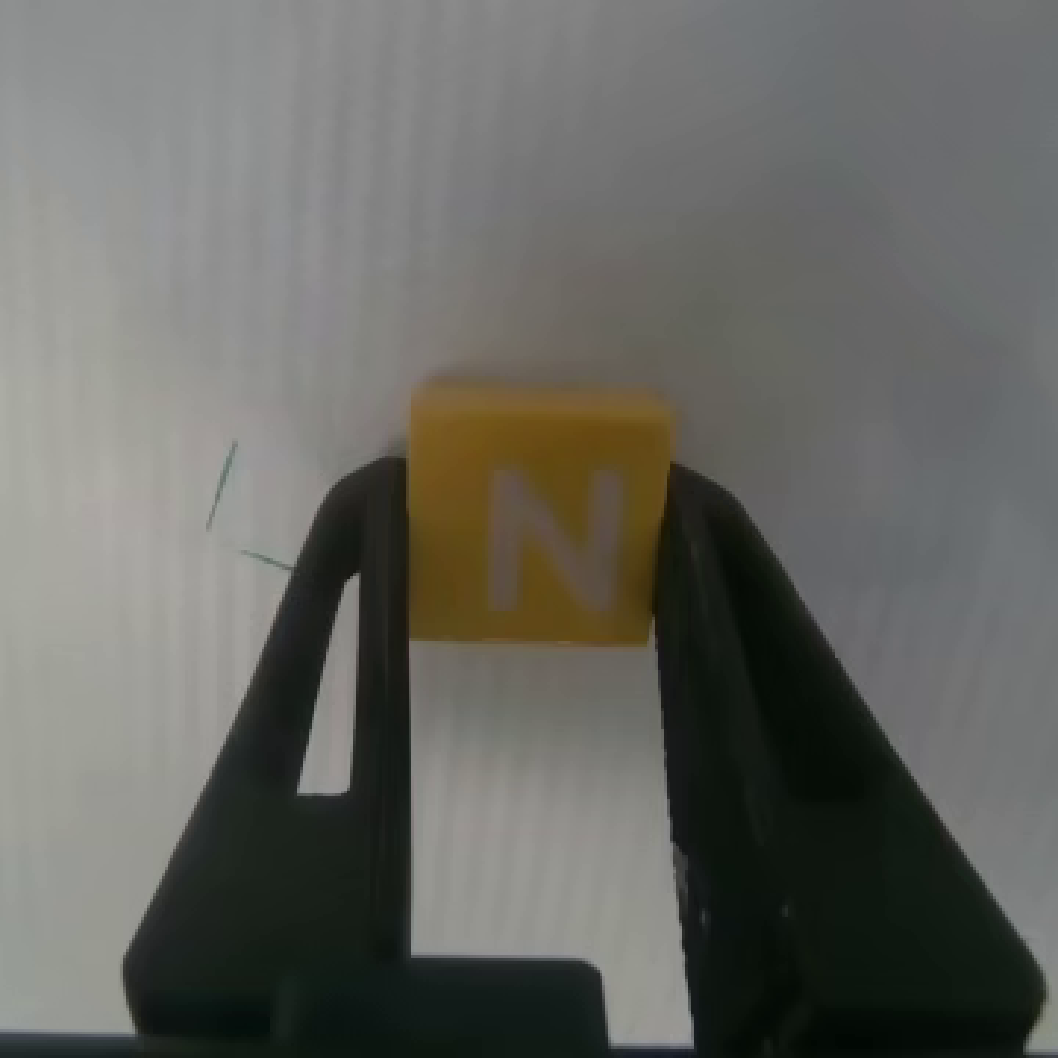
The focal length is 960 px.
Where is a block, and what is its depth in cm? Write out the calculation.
Pixel: (533, 465)
Endpoints: (410, 511), (660, 517)
Size in pixels = √((660 - 410)² + (517 - 511)²) = 250 px
True size ≈ 3.0 cm
Depth = focal length · true size / size in pixels = 960 · 3.0 / 250 = 11.5 cm
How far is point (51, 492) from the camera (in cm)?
12.8
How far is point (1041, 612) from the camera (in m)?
0.13
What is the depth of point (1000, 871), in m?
0.14
